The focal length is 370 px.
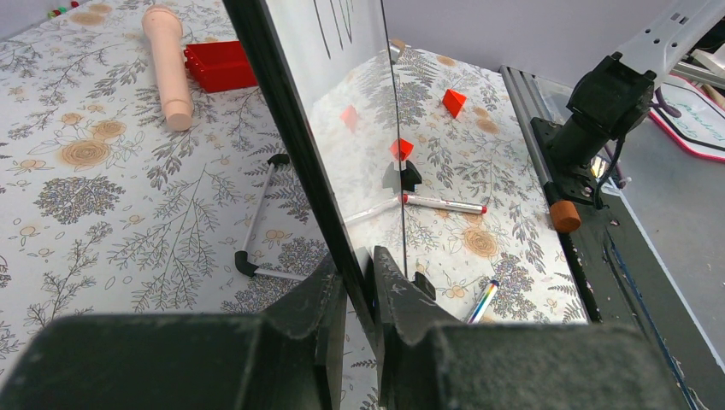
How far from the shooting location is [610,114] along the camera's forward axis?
0.47m

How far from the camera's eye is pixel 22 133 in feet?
1.15

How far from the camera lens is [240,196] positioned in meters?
0.36

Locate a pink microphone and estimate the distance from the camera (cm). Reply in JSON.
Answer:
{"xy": [166, 64], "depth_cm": 43.7}

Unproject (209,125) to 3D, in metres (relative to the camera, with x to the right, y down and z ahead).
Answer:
(-0.180, -0.096, 0.425)

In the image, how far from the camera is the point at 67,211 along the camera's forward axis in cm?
30.7

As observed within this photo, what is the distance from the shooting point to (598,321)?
0.37m

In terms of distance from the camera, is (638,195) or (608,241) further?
(638,195)

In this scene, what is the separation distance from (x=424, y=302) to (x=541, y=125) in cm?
62.2

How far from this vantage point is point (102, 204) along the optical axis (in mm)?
320

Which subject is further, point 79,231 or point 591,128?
point 591,128

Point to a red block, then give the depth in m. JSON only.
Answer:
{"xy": [218, 64], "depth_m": 0.453}

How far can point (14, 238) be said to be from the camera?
28.1 centimetres

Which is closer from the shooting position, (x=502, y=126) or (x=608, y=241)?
(x=608, y=241)

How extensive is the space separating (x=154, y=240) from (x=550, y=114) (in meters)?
0.67

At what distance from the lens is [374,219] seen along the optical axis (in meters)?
0.16

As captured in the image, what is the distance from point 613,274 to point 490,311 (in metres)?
0.19

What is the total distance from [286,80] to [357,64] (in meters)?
0.09

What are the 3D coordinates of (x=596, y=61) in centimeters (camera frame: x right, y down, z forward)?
(49.3, -31.2, 77.2)
